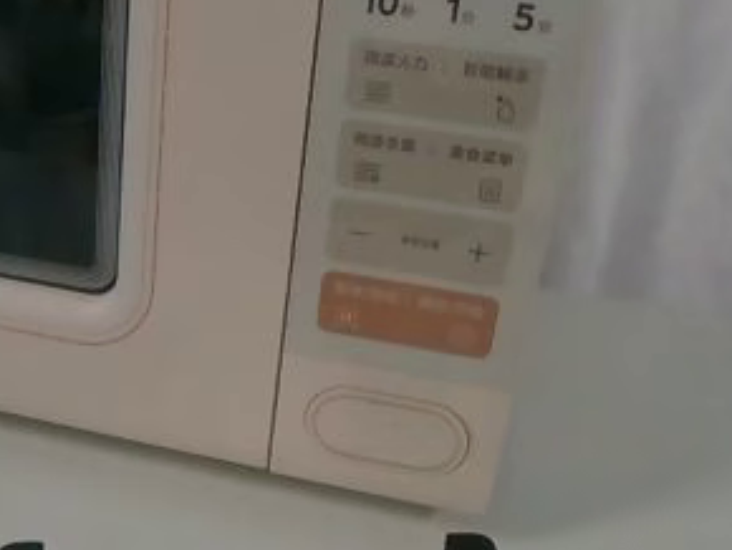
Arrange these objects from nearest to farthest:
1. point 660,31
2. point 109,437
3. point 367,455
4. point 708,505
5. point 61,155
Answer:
point 61,155 < point 367,455 < point 109,437 < point 708,505 < point 660,31

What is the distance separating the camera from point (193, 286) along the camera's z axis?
0.35 meters

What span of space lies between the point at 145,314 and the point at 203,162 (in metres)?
0.06

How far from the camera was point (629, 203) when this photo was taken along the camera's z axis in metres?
0.65

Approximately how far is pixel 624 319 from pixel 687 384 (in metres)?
0.07

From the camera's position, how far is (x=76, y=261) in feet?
1.17

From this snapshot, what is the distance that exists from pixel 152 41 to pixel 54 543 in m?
0.18

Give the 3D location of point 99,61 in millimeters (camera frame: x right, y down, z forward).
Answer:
(-89, -72, 323)

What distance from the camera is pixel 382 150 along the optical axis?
320 mm

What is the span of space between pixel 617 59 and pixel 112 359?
388mm

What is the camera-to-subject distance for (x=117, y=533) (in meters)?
0.35

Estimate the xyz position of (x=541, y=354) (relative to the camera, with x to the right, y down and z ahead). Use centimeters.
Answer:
(8.7, 4.0, 53.0)

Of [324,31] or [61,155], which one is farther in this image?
[61,155]

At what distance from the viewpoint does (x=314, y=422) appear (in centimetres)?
36.2

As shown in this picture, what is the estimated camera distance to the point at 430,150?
31.9cm

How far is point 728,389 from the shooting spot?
52.4cm

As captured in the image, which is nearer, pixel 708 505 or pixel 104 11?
pixel 104 11

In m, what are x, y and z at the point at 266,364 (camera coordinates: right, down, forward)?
(-0.036, 0.032, 0.355)

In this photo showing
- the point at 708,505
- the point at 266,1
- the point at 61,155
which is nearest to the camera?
the point at 266,1

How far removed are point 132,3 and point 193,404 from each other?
14.7 cm

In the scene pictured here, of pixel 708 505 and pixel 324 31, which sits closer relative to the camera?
pixel 324 31

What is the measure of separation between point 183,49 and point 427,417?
5.98 inches

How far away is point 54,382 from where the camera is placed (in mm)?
372
